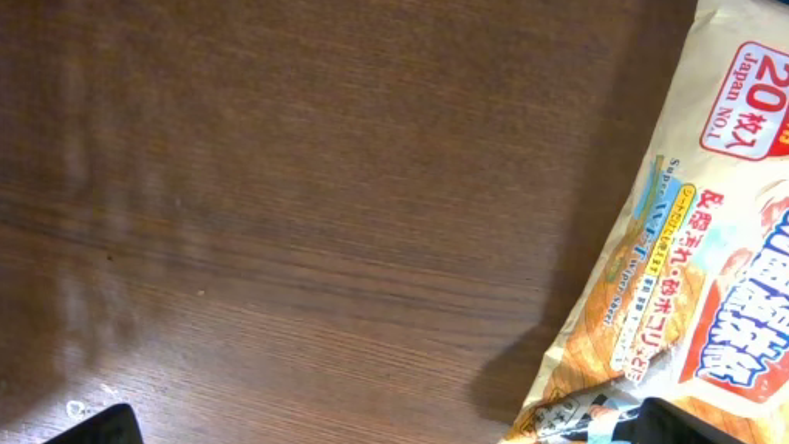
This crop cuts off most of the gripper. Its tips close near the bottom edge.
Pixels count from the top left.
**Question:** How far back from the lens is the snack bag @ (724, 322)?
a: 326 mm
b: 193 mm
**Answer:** b

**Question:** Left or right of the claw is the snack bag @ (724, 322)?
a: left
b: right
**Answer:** b

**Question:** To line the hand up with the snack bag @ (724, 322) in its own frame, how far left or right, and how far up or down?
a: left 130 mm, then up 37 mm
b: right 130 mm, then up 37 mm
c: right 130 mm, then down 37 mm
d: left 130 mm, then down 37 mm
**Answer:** c

